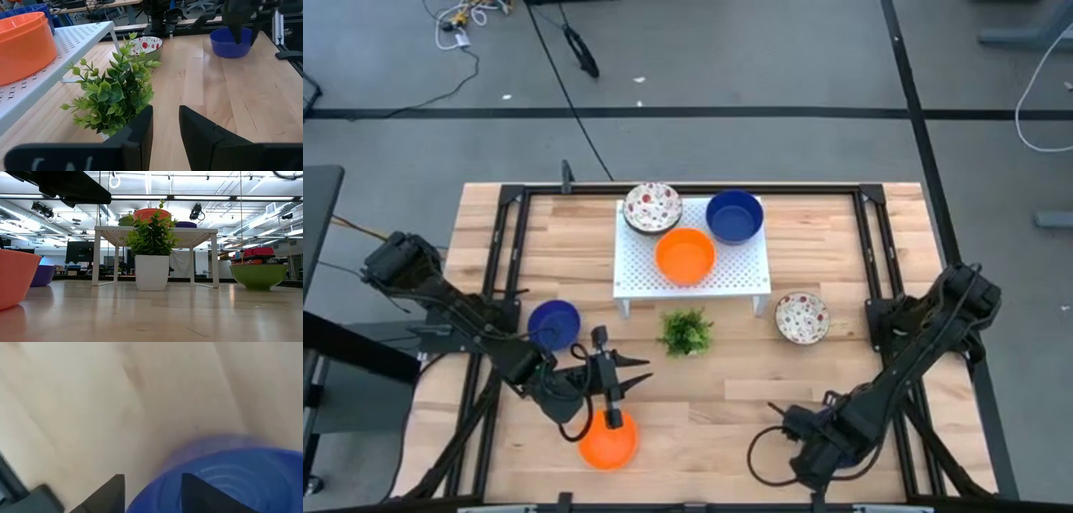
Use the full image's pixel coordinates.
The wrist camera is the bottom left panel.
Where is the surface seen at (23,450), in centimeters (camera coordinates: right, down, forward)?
(-8.9, 1.6, 16.0)

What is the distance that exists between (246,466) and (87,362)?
112mm

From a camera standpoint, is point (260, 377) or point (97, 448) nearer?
point (260, 377)

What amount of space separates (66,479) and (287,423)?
0.474 ft

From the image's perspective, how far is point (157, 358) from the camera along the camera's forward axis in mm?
136

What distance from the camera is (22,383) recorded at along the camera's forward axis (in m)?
0.144

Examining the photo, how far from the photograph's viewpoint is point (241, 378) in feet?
0.442

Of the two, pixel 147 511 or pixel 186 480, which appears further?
pixel 147 511

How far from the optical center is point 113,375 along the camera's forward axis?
0.459 feet

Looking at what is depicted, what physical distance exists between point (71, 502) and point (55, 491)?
14 mm

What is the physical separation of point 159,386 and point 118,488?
7.4 centimetres

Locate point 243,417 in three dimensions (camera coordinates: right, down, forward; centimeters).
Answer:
(5.2, -0.5, 14.2)

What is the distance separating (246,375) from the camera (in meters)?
0.134

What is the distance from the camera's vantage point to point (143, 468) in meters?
0.159

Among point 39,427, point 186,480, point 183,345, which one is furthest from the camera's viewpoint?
point 39,427

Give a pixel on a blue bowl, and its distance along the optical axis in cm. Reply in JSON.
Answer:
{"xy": [253, 501], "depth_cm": 15.8}

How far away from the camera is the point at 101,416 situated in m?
0.149

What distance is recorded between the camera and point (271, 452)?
0.144 m
